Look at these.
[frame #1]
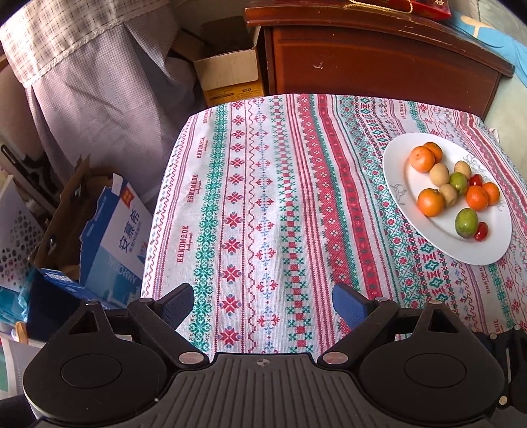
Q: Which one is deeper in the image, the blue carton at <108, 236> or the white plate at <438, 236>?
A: the blue carton
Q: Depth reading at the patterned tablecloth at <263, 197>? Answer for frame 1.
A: about 0.259 m
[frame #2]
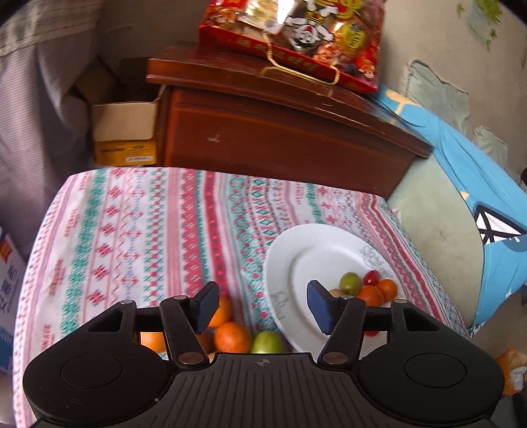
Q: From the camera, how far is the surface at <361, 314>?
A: about 0.085 m
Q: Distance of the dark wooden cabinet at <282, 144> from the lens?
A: about 0.334 m
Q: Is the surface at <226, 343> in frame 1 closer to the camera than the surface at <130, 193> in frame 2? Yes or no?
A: yes
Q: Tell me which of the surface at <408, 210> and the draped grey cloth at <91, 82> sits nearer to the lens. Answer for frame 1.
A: the surface at <408, 210>
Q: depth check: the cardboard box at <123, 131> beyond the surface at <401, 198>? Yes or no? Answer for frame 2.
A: no
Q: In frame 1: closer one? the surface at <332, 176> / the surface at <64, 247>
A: the surface at <332, 176>
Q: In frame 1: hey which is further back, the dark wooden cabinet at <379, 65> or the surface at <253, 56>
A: the surface at <253, 56>
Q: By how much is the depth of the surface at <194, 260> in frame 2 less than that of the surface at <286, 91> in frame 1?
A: 0.088 m
